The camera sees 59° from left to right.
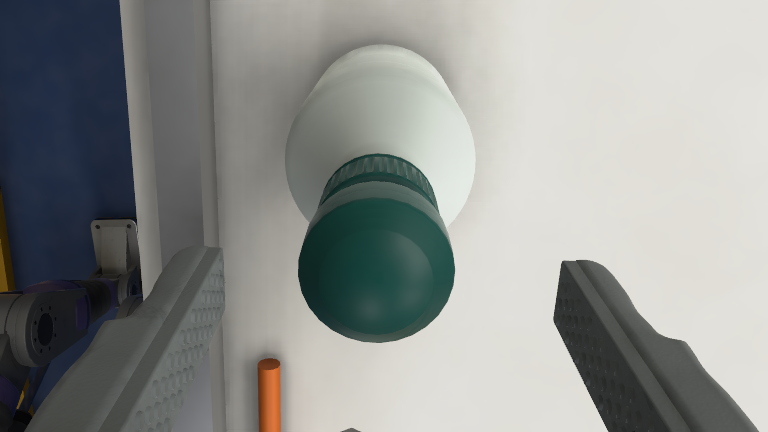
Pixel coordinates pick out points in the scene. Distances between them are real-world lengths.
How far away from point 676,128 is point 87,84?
111.6 centimetres

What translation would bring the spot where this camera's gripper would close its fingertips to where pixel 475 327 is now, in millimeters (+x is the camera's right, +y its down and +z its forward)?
(46, 41, 190)

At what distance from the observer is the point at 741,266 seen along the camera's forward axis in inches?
13.61

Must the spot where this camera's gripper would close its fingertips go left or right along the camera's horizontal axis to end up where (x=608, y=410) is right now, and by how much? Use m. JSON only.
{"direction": "right", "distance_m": 0.040}

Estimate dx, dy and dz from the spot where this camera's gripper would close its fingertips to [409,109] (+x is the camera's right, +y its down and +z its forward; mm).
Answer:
(6, -50, 45)

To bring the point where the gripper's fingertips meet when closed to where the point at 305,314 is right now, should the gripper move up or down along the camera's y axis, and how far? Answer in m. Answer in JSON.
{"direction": "down", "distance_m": 0.034}

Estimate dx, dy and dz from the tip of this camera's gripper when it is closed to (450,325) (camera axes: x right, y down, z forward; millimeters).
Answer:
(33, 40, 189)

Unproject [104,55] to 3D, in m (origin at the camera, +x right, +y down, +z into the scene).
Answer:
(-0.484, -0.278, 1.187)

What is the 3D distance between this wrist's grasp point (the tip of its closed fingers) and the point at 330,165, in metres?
0.054

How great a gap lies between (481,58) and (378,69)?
10.4 cm

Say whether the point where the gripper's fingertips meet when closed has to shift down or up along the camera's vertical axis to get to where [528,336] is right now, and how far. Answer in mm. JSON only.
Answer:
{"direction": "down", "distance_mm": 46}

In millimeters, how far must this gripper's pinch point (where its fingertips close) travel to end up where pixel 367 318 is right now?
28

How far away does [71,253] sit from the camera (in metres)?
1.307

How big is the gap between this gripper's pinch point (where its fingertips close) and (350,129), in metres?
0.060

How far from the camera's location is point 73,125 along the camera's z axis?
1227 mm

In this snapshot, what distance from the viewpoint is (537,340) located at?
360 mm

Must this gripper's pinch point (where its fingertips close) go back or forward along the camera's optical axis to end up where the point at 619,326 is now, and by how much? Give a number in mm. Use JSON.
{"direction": "back", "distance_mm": 33}

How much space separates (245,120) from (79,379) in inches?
8.89

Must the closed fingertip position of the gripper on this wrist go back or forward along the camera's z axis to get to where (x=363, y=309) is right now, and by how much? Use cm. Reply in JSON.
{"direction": "back", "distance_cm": 2.8}

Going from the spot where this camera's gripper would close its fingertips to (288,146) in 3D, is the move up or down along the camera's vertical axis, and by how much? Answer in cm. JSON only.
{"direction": "up", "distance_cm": 4.0}
